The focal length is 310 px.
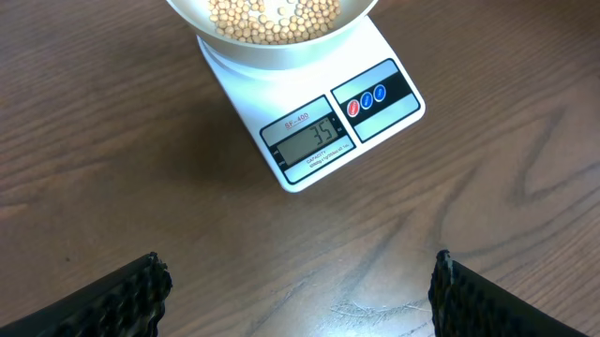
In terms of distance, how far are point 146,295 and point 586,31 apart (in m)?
0.463

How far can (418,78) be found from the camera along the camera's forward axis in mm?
305

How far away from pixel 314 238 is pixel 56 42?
1.019ft

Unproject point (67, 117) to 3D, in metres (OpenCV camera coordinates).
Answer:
(-0.218, -0.048, 0.278)

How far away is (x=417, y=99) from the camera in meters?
0.282

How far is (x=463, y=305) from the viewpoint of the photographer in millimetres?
86

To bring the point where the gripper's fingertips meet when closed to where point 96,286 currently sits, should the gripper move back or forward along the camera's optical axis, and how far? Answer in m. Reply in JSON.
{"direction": "back", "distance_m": 0.023}

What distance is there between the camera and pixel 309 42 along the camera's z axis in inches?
7.55

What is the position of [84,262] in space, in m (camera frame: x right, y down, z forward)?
(-0.184, 0.079, 0.255)

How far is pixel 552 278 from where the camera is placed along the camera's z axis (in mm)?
273

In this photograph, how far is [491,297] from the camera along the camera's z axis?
7.5 cm

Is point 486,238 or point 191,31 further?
point 191,31

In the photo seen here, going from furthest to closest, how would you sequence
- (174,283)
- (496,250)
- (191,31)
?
(191,31)
(496,250)
(174,283)

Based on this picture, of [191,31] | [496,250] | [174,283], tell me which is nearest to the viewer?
[174,283]

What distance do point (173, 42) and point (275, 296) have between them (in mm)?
259

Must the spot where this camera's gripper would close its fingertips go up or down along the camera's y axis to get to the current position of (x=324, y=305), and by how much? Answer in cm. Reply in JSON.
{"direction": "down", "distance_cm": 8.3}

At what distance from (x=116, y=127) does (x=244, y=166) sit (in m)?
0.123

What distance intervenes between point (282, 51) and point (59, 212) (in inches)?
9.39

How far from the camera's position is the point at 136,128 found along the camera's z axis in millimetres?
280

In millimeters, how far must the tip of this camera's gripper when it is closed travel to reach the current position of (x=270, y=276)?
178

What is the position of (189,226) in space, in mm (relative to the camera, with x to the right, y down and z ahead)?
(-99, 50, 266)

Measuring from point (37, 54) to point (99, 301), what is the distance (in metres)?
0.332

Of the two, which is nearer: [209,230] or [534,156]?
[209,230]

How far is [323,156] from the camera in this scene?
26.8 centimetres

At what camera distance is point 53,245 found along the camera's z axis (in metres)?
0.256

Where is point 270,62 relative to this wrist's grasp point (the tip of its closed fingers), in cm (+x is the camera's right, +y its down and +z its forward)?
(-2.2, -11.0, 12.2)
